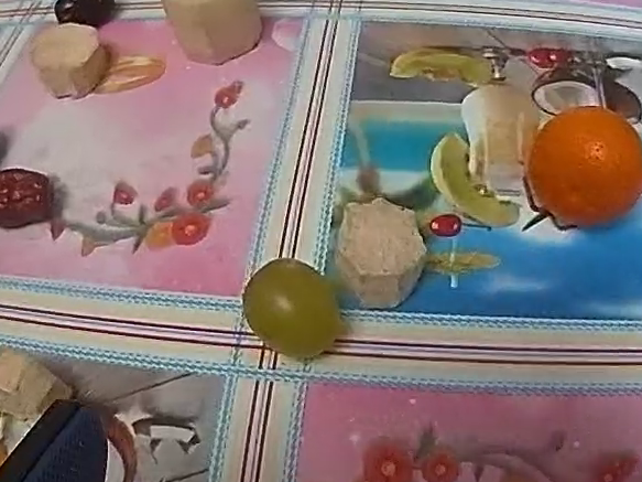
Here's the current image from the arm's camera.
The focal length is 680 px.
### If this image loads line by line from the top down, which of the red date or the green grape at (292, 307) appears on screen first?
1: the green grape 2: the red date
2

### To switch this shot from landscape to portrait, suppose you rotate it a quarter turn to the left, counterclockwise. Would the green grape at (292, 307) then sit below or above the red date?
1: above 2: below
1

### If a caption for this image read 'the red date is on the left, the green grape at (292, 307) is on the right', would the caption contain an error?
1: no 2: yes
1

